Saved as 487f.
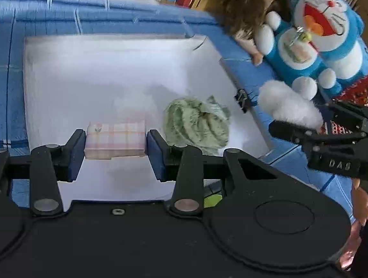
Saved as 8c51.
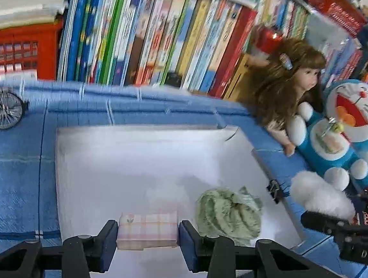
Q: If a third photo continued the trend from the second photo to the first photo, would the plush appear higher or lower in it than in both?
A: Higher
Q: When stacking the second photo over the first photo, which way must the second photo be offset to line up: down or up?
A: Up
